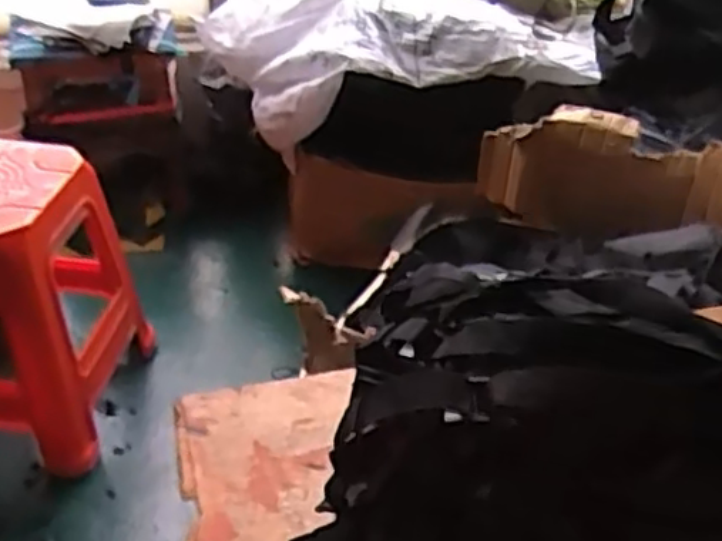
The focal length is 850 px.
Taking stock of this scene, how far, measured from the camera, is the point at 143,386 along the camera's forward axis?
1.592 m

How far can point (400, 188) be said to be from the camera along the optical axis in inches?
64.21

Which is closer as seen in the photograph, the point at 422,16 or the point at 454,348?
the point at 454,348

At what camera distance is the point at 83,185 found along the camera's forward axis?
4.496 feet

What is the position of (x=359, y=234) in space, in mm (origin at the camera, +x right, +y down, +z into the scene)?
(-2, -74, 1723)

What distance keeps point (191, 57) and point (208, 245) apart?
16.52 inches

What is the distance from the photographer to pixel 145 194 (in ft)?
6.655

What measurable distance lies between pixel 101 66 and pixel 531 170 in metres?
0.891

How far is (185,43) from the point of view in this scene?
73.48 inches

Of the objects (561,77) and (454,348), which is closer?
(454,348)

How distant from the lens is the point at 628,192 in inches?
51.41

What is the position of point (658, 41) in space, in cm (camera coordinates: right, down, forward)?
(54.9, -42.1, 151.9)

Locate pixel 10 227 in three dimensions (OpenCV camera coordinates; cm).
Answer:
(-49.1, -6.2, 122.4)

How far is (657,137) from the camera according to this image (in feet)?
4.886

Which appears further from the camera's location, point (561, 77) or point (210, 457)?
point (561, 77)

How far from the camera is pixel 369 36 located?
1555 mm

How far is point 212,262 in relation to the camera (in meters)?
1.843

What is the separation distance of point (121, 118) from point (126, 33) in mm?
189

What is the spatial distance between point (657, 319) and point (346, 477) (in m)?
0.215

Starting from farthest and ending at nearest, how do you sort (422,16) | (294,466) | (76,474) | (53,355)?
(422,16) → (76,474) → (53,355) → (294,466)

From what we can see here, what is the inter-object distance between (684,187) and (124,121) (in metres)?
1.171

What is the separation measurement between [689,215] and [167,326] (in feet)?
3.325

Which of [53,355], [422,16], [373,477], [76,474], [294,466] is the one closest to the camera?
[373,477]
